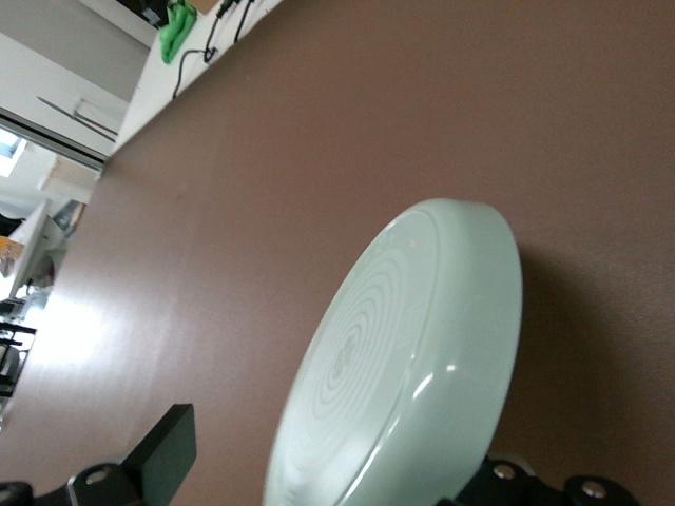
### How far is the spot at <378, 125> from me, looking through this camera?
332 mm

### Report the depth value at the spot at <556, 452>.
170 mm

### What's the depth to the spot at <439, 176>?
268 mm

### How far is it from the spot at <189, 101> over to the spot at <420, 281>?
760 mm

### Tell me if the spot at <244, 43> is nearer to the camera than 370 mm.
no

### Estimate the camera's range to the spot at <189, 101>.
767 mm

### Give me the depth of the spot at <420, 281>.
144 mm

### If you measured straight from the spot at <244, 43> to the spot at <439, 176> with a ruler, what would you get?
529 mm

